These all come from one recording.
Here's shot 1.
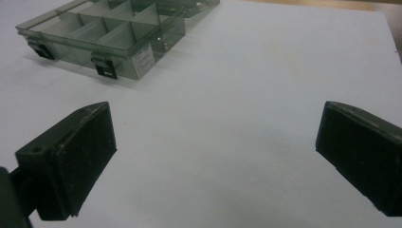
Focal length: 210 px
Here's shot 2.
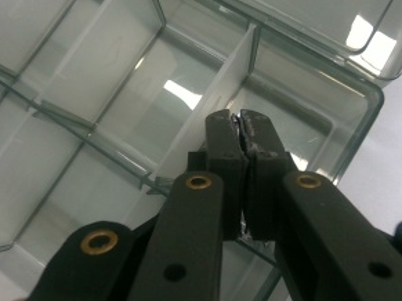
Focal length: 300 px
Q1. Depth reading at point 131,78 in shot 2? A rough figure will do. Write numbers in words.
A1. One hundred forty-four millimetres

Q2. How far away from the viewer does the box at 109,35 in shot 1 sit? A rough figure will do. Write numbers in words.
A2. Two hundred forty-six millimetres

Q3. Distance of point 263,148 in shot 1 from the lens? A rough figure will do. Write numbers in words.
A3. One hundred seventy-one millimetres

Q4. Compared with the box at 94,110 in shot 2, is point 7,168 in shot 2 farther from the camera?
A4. No

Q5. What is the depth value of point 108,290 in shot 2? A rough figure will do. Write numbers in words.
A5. Fifty-one millimetres

